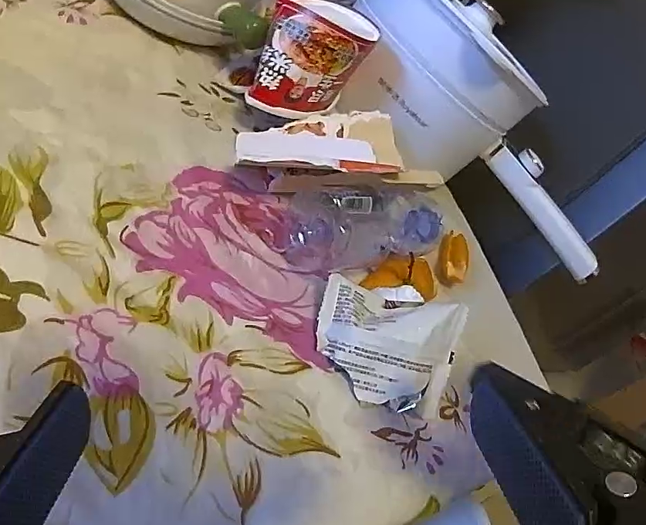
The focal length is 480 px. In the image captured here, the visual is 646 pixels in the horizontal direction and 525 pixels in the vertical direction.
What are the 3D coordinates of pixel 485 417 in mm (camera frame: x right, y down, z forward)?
(39, 37, 105)

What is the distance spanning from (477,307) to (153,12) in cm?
40.9

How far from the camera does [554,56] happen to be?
632 millimetres

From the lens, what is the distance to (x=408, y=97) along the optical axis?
42.5 cm

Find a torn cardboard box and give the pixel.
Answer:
[321,151]

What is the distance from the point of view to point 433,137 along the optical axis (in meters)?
0.451

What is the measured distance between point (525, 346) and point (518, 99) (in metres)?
0.262

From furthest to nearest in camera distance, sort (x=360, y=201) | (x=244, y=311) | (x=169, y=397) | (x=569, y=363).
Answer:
1. (x=569, y=363)
2. (x=360, y=201)
3. (x=244, y=311)
4. (x=169, y=397)

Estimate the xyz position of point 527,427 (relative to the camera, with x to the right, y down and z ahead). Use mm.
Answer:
(43, 34, 88)

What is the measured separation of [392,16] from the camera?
406mm

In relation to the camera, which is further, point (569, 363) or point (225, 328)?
point (569, 363)

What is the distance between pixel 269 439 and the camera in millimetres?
232

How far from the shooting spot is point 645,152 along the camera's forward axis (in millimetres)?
504

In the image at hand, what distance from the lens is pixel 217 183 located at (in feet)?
1.040

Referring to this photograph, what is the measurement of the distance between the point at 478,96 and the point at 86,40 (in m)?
0.348

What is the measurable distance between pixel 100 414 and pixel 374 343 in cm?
16.3

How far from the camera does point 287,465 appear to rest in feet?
0.750

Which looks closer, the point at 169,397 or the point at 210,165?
the point at 169,397
